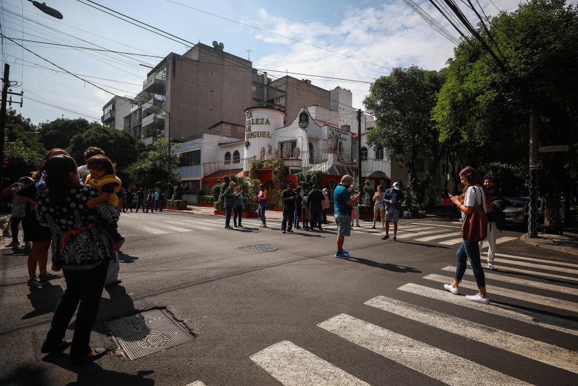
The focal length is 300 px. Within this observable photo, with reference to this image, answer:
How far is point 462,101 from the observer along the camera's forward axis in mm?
13516

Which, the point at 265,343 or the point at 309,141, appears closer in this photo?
the point at 265,343

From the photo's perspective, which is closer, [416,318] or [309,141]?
[416,318]

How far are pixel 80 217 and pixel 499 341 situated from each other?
4447mm

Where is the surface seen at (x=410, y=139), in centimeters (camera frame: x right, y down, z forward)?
(978, -432, 2389)

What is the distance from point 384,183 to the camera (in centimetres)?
2955

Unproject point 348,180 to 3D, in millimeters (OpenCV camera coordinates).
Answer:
(1449, -313, 7203)

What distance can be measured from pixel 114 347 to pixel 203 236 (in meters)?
7.31

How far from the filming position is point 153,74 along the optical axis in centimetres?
4394

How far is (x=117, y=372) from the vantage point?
2.63 metres

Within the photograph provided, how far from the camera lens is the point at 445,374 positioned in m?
2.63

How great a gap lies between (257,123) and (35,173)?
25173mm

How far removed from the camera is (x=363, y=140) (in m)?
31.5

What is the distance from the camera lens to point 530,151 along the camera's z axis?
1222cm

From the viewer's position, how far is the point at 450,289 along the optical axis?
15.8 ft

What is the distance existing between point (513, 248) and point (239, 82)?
42574 mm

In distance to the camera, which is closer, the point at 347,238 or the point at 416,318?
the point at 416,318

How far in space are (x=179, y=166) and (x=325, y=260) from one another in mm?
36265

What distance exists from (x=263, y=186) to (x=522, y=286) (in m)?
21.5

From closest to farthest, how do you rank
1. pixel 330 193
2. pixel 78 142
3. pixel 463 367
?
pixel 463 367
pixel 330 193
pixel 78 142

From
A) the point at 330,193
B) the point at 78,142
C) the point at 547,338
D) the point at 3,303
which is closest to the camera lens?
the point at 547,338

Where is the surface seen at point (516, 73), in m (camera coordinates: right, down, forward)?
(8.64, -4.52, 11.32)

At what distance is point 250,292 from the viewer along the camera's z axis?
4.67m
